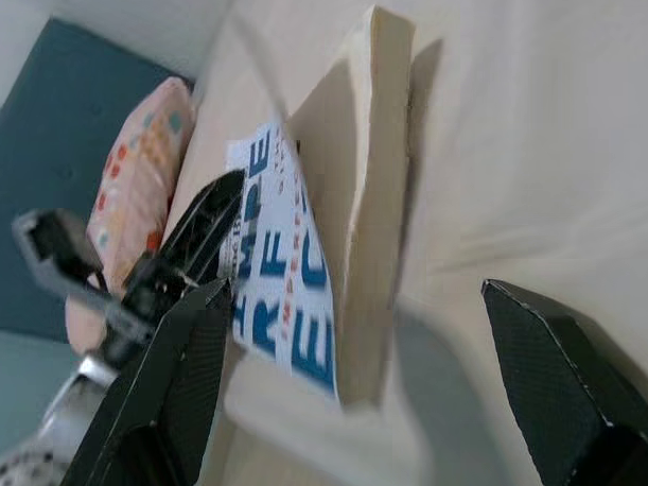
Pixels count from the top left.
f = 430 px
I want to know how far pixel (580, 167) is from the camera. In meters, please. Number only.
0.098
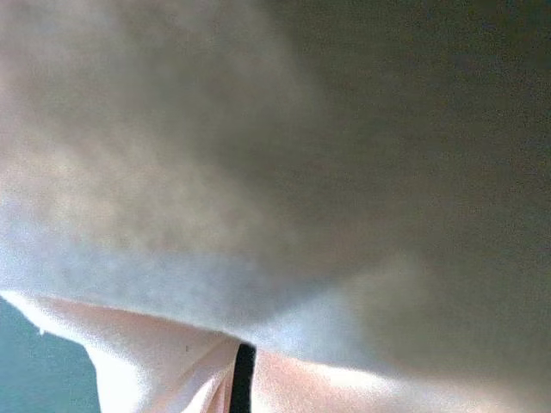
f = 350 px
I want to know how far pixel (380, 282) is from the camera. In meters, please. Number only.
0.050
